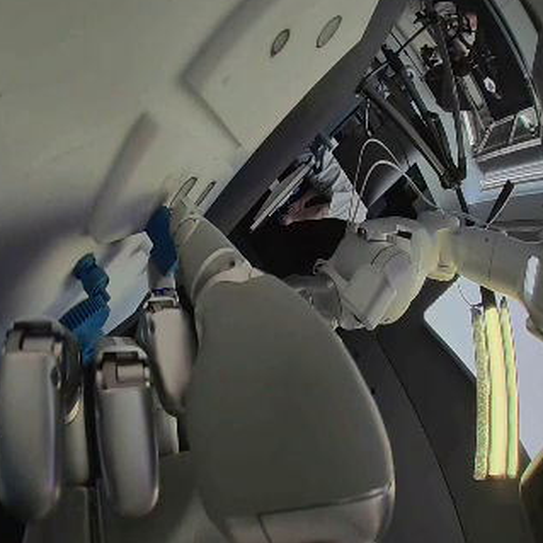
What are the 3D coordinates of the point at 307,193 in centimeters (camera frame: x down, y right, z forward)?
(-54.5, 32.1, 200.3)

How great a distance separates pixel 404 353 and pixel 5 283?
2538 millimetres

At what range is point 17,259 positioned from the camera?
0.150ft

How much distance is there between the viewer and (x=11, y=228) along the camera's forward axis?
0.038 metres

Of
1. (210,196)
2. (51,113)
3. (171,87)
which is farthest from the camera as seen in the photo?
(210,196)

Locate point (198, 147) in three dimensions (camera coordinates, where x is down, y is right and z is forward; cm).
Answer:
(-5.4, -3.6, 11.3)

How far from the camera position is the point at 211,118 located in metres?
0.111

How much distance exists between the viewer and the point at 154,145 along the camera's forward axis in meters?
0.074

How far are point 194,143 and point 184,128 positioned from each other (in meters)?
0.014

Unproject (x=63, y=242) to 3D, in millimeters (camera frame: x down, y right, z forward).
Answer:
(-13, -82, 67)

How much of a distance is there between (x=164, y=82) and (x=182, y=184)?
0.203 ft

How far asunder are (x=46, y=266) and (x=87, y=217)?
2.5 centimetres

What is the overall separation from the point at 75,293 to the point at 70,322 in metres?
0.015

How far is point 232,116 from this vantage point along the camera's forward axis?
113 millimetres

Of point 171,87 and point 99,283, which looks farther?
point 99,283

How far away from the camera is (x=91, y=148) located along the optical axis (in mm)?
55

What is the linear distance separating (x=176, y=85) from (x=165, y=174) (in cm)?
3.6

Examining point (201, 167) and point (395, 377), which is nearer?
point (201, 167)

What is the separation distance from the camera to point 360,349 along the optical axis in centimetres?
253.1

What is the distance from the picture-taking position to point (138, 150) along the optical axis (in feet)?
0.234

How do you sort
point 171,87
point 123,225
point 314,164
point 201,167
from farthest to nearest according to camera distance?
point 314,164 > point 201,167 > point 123,225 > point 171,87

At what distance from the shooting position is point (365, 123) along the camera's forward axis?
1.271 meters

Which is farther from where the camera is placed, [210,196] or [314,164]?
[314,164]
